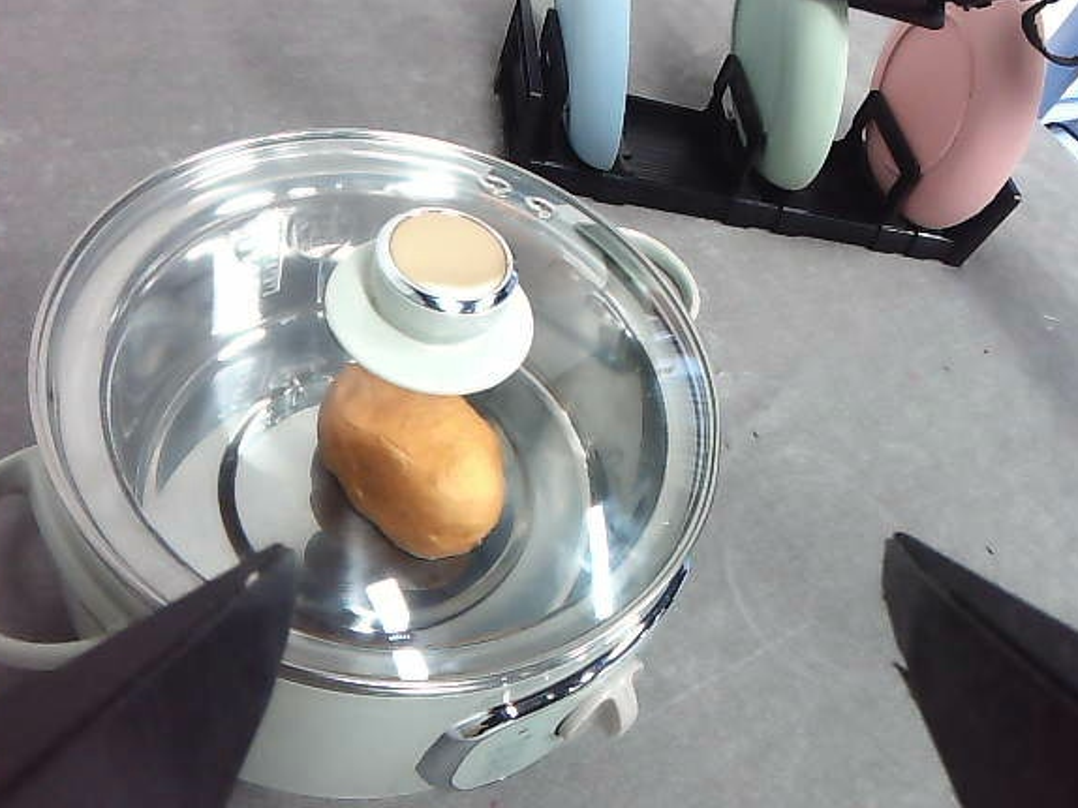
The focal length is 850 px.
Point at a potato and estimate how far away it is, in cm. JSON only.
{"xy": [414, 459], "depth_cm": 33.4}
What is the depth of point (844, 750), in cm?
43.2
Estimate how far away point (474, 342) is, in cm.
28.4
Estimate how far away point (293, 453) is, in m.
0.39
